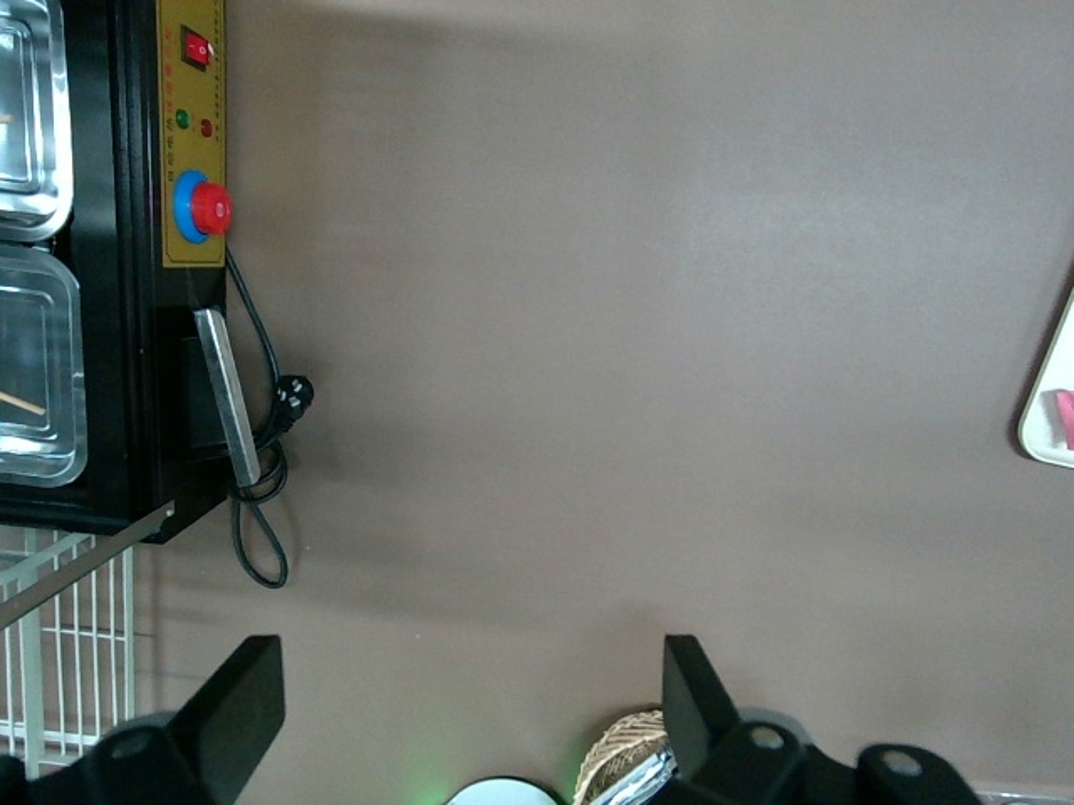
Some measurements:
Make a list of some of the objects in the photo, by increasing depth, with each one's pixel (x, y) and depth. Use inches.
- clear plastic container: [42, 401]; 19.1 in
- woven wicker basket: [626, 743]; 25.5 in
- white wire basket: [69, 659]; 27.6 in

